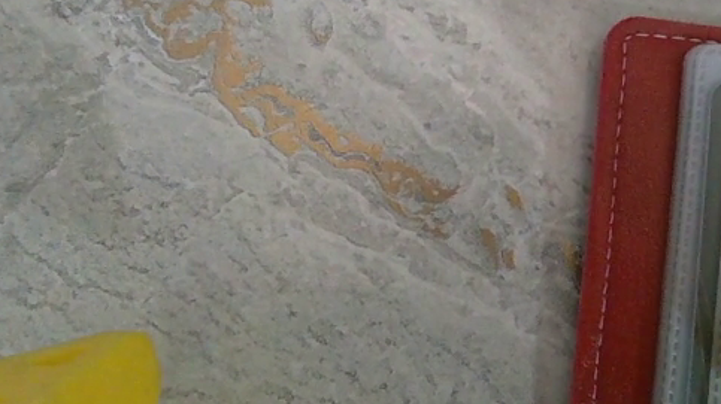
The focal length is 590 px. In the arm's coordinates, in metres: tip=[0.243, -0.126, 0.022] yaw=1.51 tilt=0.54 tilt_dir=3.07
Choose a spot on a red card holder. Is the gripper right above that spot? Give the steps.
Red card holder: at (644, 61)
Going straight down, the gripper lands at: (448, 348)
Gap right in the picture ≈ 0.036 m
Gap up in the picture ≈ 0.051 m
Picture right, in the arm's axes = (cos(yaw), sin(yaw)) = (cos(1.51), sin(1.51)) = (0.061, 0.998)
Picture up, in the arm's axes = (-sin(yaw), cos(yaw)) = (-0.998, 0.061)
Move = gap right * picture right + gap up * picture up = 0.036 * (0.061, 0.998) + 0.051 * (-0.998, 0.061) = (-0.049, 0.039) m
Target = tip + move = (0.243, -0.126) + (-0.049, 0.039) = (0.194, -0.087) m
Distance to move = sqrt((-0.049)^2 + 0.039^2) = 0.063 m
Lined up (within 0.02 m)? 0.063 >= 0.02, so no
